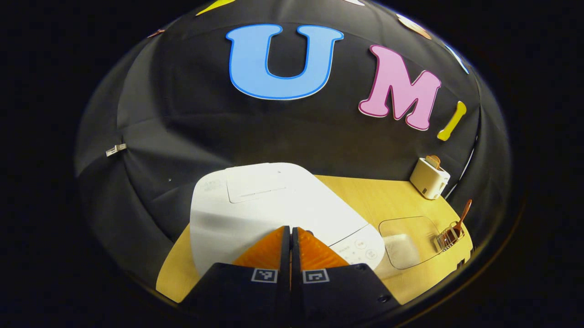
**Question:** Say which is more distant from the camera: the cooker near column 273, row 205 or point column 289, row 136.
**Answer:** point column 289, row 136

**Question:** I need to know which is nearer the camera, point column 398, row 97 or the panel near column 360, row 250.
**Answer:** the panel near column 360, row 250

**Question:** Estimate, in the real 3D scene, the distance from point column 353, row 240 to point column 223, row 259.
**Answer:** 146 mm

